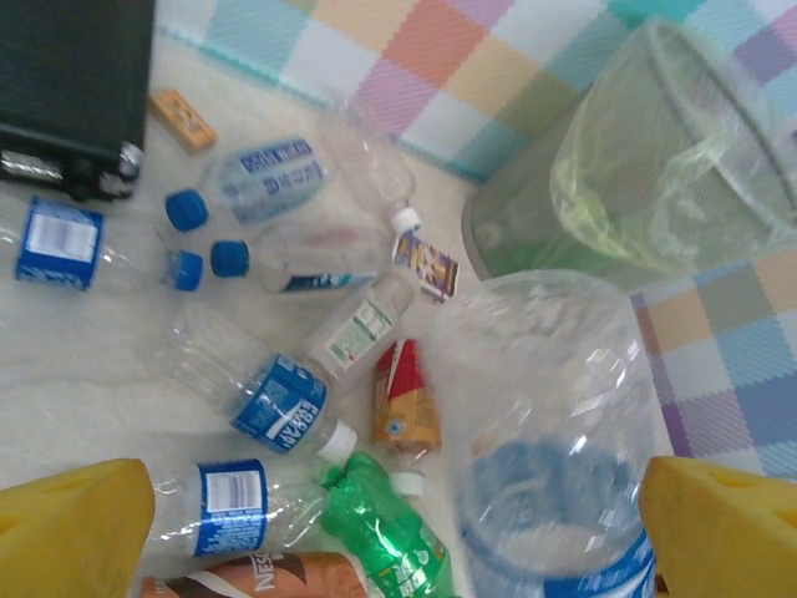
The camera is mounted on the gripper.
Prompt: In the camera's view, which direction should the gripper travel to reach the blue-capped bottle seen at <54, 243>, left or right?
1) left
2) right
Response: 1

Prompt: If a spotlight crossed the photo starting at the right edge, would it light the blue-capped bottle seen at <54, 243> after or before lighting the centre?
1) before
2) after
Response: 2

Prompt: If the blue label seen at <233, 520>'s image x-coordinate (increasing rightward) were mistakenly reported using the green bottle seen at <402, 555>'s, would the value be too small or too large?
1) too large
2) too small
Response: 1

Prompt: Using top-left origin pixel coordinates, which of the blue-capped bottle seen at <54, 243> or the white cap seen at <341, 442> has the maximum vertical coordinate?
1) the blue-capped bottle
2) the white cap
Response: 2

Prompt: Does moving the blue label seen at <233, 520> to the image centre require decreasing its x-coordinate?
1) no
2) yes
Response: 1

Prompt: If y grows downward from the top of the photo, does the white cap seen at <341, 442> have a bigger y than the green bottle seen at <402, 555>?
1) no
2) yes
Response: 1

